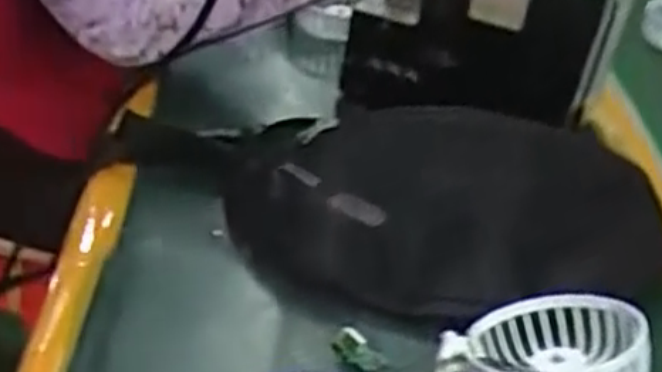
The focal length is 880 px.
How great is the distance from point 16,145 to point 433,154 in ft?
1.584

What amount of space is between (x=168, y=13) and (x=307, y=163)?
0.199 m

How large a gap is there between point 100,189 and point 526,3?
319 millimetres

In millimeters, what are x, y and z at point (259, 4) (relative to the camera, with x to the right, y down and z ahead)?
(-62, -153, 748)

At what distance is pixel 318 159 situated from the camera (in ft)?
1.902

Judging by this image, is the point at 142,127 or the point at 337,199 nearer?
the point at 337,199

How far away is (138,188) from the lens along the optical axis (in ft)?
2.117

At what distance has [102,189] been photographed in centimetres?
59.8

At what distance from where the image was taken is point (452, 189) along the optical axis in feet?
1.759

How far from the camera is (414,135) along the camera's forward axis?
1.810 ft

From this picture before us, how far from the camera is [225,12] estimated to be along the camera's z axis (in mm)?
690

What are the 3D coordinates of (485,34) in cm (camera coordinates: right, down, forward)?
(10.7, -10.7, 64.8)

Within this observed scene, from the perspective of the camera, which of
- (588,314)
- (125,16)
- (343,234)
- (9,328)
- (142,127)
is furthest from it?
(9,328)

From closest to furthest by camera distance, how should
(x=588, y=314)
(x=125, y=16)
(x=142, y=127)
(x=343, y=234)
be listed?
(x=588, y=314)
(x=343, y=234)
(x=142, y=127)
(x=125, y=16)

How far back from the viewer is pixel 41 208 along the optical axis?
0.942 m

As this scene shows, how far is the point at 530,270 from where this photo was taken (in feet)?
1.890

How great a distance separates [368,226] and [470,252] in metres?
0.063

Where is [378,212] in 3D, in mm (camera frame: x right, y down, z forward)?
(28, 16, 560)

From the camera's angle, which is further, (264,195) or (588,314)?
(264,195)

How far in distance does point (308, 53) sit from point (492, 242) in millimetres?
362

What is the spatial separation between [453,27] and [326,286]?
22.6cm

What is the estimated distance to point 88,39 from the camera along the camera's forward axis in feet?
2.463
